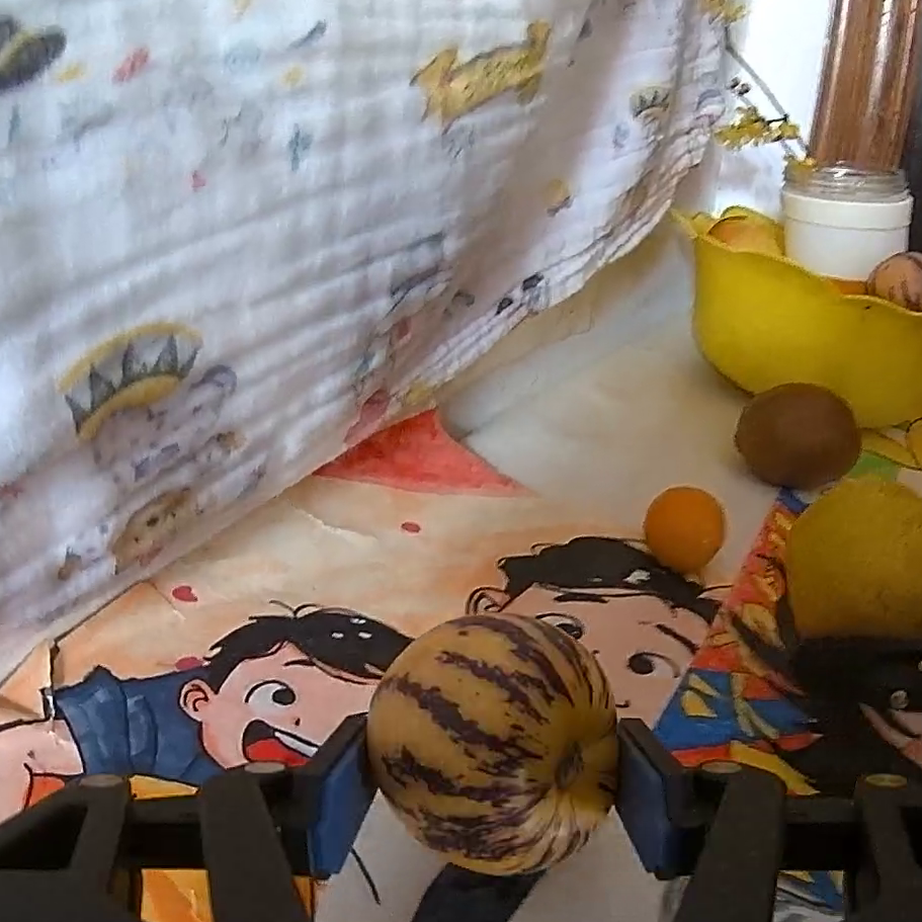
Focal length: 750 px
Measuring distance in pixels from the image's bottom edge, which of the small orange at pixel (682, 528) or the white jar at pixel (844, 219) is farther?
Options: the white jar | the small orange
Answer: the white jar
Splitting the photo down the middle, which half would be safe to throw away if the small orange at pixel (682, 528) is needed, left or right?
Options: left | right
Answer: left
Suppose the robot wants the wooden post at pixel (874, 2) to leave its view as fast as possible. Should it rotate the camera left or right?
Options: right | left
Answer: left
The wooden post at pixel (874, 2) lands on which side, right or left, if the image is flipped side-to-side?
Options: right | left
Answer: left
Facing the same way as the lens, would the small orange at pixel (682, 528) be off to your left or right?
Options: left | right
Answer: right
